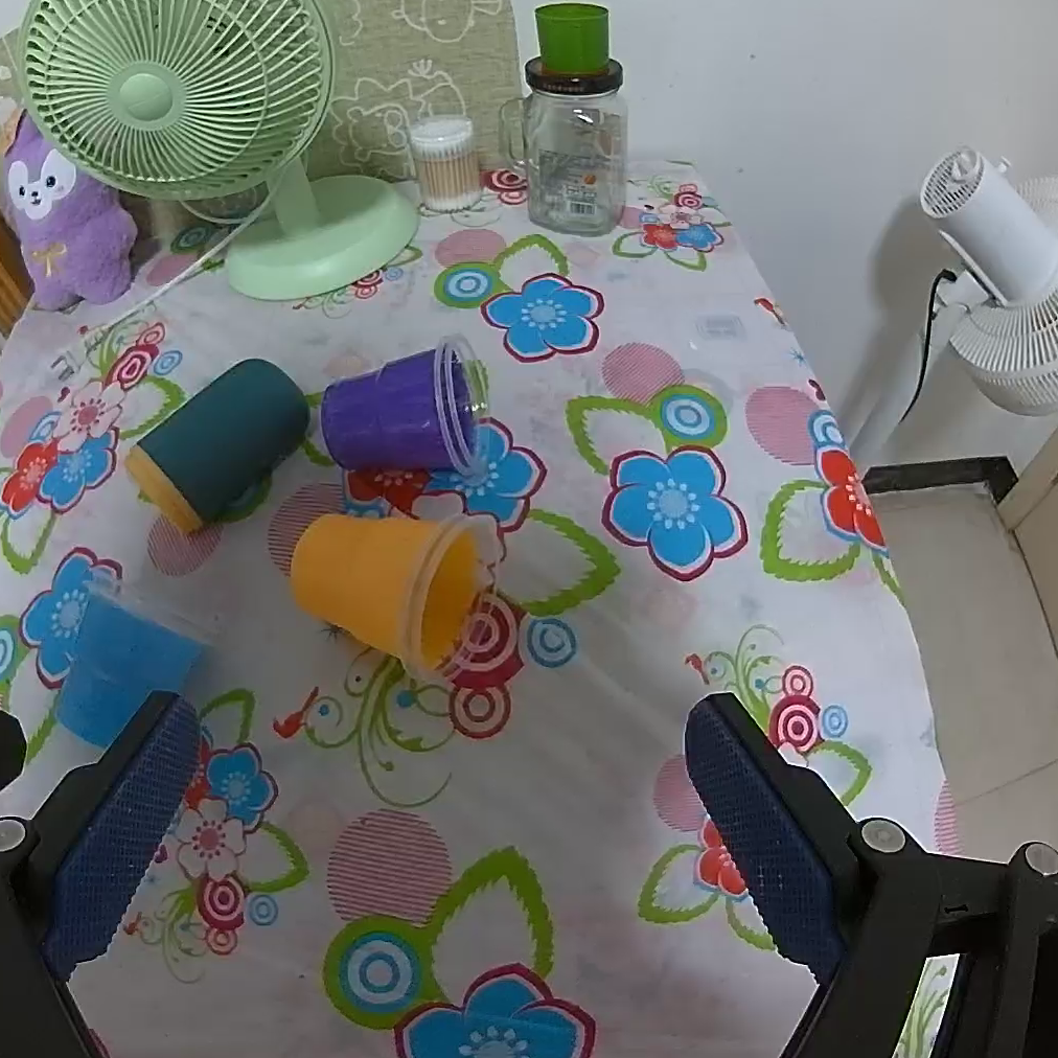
> If the blue cup near column 130, row 654 were pulled directly toward the purple cup near column 414, row 414, would it move to the right or left in the image?
Right
> If the green desk fan were knocked directly away from the purple cup near column 414, row 414, would it slide toward the left or right edge of the picture?
Left
> In pixel coordinates where y counts downward from the top row, which of the yellow cup near column 403, row 583 or the green desk fan has the smaller y value?
The green desk fan
> After exchanging the two side halves of this picture, would the right half contain the green desk fan?
Yes
> If the blue cup near column 130, row 654 were shoved straight away from the yellow cup near column 403, row 583, which way would it slide in the camera's view, left or right?
Left
